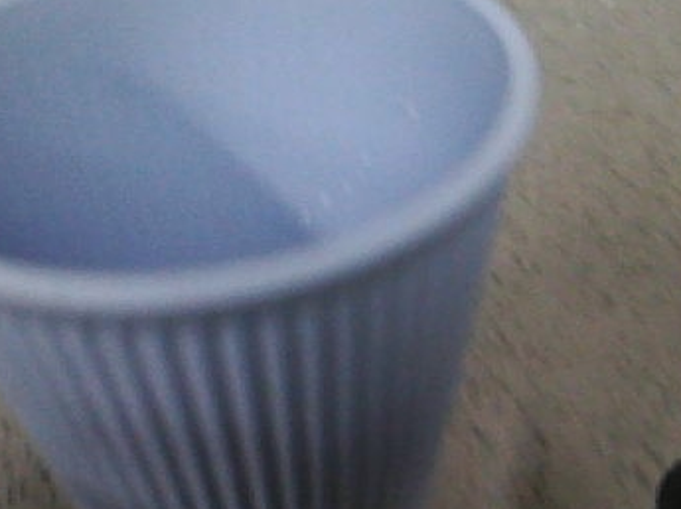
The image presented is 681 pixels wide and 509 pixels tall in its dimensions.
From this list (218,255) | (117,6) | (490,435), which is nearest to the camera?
(117,6)

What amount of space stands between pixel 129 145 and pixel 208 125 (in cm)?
1.4

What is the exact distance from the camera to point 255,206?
0.559ft

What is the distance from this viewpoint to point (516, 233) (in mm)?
259

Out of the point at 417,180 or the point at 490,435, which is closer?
the point at 417,180

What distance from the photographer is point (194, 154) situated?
0.16 metres

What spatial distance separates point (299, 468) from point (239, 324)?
0.090ft

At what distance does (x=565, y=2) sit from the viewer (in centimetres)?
35.0

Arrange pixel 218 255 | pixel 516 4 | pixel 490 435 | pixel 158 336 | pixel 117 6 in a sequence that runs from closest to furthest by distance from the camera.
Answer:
1. pixel 158 336
2. pixel 117 6
3. pixel 218 255
4. pixel 490 435
5. pixel 516 4

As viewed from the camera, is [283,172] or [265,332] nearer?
[265,332]

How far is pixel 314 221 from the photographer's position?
0.560 feet

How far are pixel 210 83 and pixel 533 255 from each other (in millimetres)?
122

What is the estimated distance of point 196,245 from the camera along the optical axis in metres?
0.17

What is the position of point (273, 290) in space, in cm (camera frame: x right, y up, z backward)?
(-0.6, -0.3, -9.1)

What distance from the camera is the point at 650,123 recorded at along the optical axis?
11.61 inches

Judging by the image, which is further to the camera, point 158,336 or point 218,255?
point 218,255

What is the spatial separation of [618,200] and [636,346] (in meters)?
0.06

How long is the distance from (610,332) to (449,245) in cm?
13.6

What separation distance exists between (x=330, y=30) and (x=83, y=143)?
4.3 cm

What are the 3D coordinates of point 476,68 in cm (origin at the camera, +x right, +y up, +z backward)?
(1.7, 2.4, -12.5)

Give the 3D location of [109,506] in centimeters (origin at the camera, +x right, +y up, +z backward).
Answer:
(-3.0, -3.2, -12.3)

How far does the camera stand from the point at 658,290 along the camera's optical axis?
0.24m

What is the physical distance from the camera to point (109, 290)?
9.0 cm
